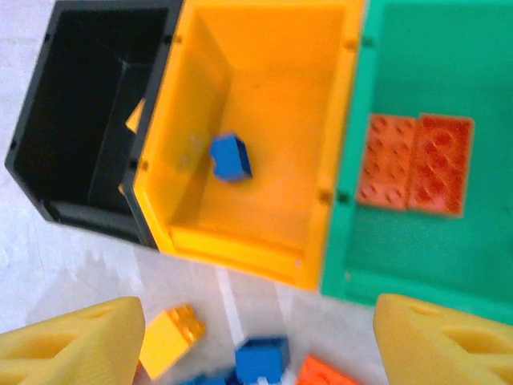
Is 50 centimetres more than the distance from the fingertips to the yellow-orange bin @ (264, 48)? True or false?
true
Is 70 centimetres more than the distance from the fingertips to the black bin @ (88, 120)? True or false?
true
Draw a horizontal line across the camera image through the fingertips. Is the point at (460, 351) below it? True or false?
true
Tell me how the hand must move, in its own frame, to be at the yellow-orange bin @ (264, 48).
0.6 centimetres right, 6.6 centimetres up and 19.7 centimetres forward
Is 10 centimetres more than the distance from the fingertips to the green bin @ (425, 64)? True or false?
false
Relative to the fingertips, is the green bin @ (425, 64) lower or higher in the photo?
higher
